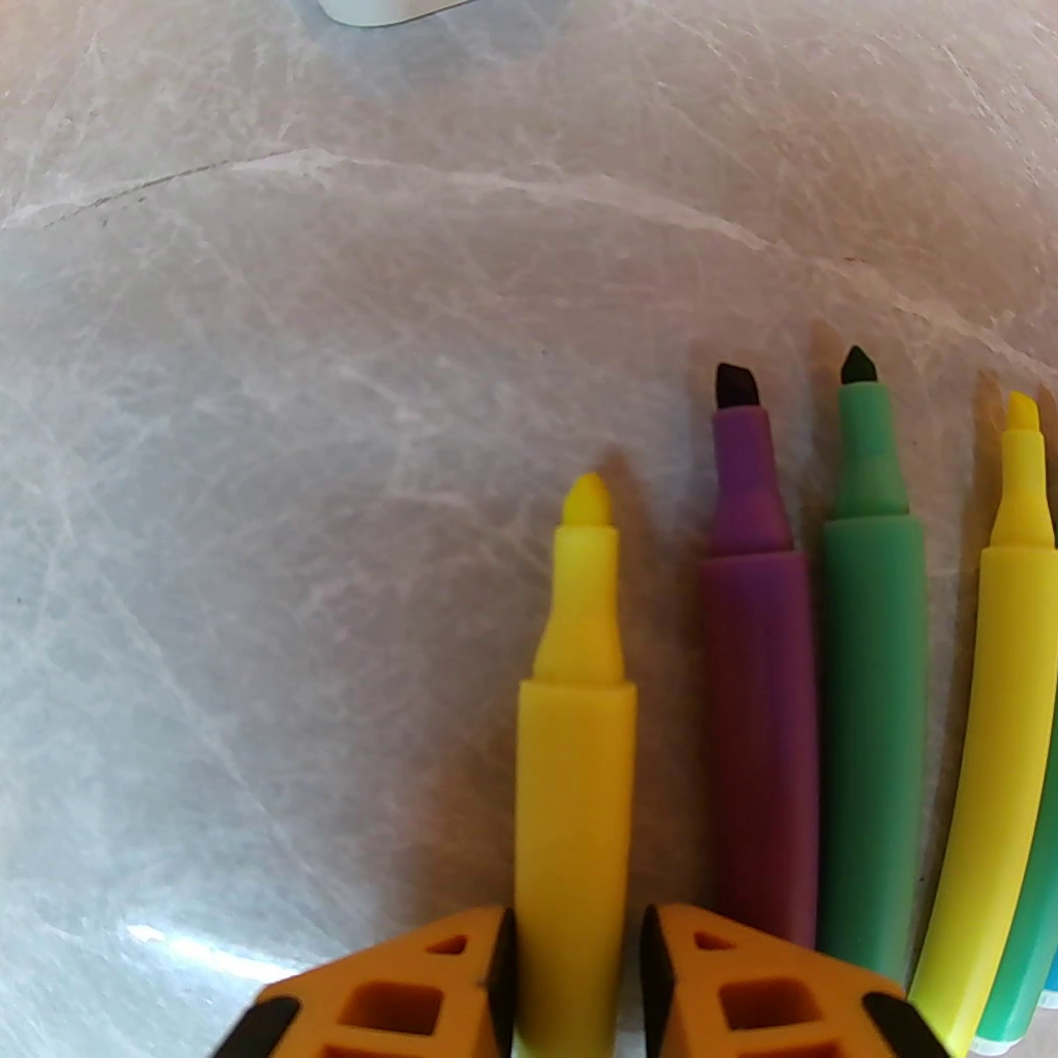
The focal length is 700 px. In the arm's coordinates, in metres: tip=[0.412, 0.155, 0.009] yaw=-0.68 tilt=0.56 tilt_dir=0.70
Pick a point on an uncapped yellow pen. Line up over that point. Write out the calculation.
Uncapped yellow pen: at (572, 724)
Spot straight below the gripper: (579, 913)
Offset right in the image ≈ -0.003 m
Offset up in the image ≈ 0.030 m
Image right, in the arm's axes = (cos(yaw), sin(yaw)) = (cos(-0.68), sin(-0.68)) = (0.778, -0.629)
Image up, in the arm's axes = (-sin(yaw), cos(yaw)) = (0.629, 0.778)
Move = offset right · image right + offset up · image up = -0.003 · (0.778, -0.629) + 0.030 · (0.629, 0.778) = (0.017, 0.025) m
New position = tip + move = (0.412, 0.155) + (0.017, 0.025) = (0.429, 0.180) m
Length of the move = √(0.017² + 0.025²) = 0.030 m
Lined up before the move (within 0.02 m)? 0.030 ≥ 0.02, so no
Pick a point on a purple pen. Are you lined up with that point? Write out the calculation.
Purple pen: at (757, 674)
Spot straight below the gripper: (579, 913)
Offset right in the image ≈ 0.021 m
Offset up in the image ≈ 0.035 m
Image right, in the arm's axes = (cos(yaw), sin(yaw)) = (cos(-0.68), sin(-0.68)) = (0.778, -0.629)
Image up, in the arm's axes = (-sin(yaw), cos(yaw)) = (0.629, 0.778)
Move = offset right · image right + offset up · image up = 0.021 · (0.778, -0.629) + 0.035 · (0.629, 0.778) = (0.038, 0.014) m
New position = tip + move = (0.412, 0.155) + (0.038, 0.014) = (0.450, 0.169) m
Length of the move = √(0.038² + 0.014²) = 0.040 m
Lined up (within 0.02 m)? 0.040 ≥ 0.02, so no
